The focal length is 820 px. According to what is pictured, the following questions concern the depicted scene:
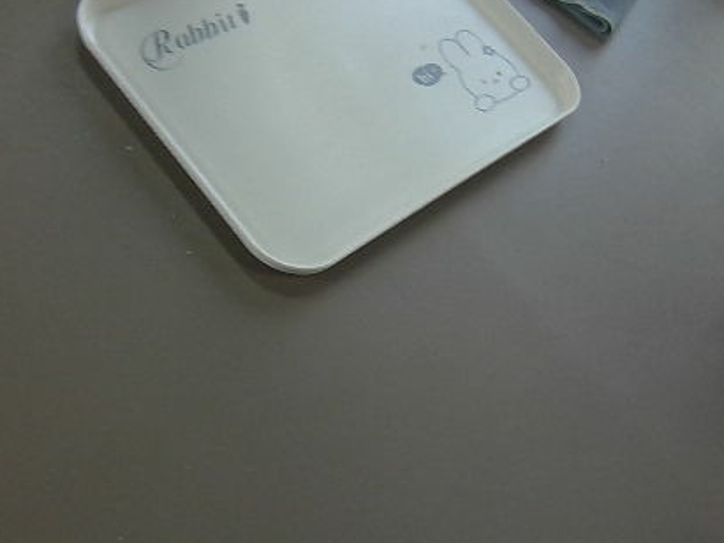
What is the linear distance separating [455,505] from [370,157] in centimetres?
21.8

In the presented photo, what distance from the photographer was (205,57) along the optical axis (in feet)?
1.677

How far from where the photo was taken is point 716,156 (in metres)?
0.649

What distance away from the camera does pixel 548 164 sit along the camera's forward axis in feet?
1.897

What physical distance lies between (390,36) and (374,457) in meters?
0.303

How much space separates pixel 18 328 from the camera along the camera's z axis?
15.48 inches

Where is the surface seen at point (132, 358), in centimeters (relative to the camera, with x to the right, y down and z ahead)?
(-11.5, 4.4, 40.7)

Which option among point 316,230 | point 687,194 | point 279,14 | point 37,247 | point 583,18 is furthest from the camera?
point 583,18

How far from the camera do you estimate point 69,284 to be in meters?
0.412

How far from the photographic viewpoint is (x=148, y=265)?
1.422 ft

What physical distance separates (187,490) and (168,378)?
0.057 metres

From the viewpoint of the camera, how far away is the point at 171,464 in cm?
38.9

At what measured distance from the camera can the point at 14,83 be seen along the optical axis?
456 millimetres

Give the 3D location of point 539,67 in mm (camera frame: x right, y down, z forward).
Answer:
(132, -151, 616)

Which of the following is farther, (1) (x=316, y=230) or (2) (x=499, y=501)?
(1) (x=316, y=230)

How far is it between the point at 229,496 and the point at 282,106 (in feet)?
0.804

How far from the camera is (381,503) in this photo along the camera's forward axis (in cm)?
41.9

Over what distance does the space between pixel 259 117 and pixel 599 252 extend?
0.796 feet

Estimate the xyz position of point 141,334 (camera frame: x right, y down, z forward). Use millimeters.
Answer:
(-112, 32, 414)

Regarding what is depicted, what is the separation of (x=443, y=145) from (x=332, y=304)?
0.150m

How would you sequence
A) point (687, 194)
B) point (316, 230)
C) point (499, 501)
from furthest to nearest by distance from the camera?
point (687, 194)
point (316, 230)
point (499, 501)

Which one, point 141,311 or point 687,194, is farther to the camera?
point 687,194

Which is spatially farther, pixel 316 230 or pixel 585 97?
pixel 585 97
